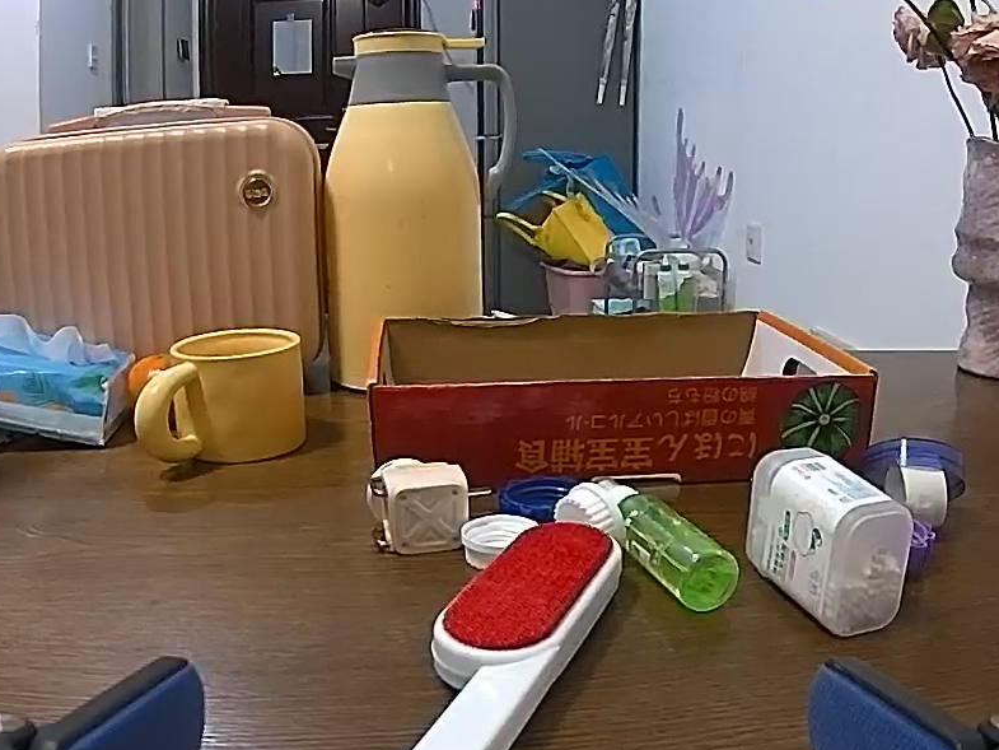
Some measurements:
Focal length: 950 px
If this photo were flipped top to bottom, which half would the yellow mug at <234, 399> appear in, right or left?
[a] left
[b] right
a
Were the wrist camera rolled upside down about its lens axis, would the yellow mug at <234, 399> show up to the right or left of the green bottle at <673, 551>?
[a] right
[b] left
a
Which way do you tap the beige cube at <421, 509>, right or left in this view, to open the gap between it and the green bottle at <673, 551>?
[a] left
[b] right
a
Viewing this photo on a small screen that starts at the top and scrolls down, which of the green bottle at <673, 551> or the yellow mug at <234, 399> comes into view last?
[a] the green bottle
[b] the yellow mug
a
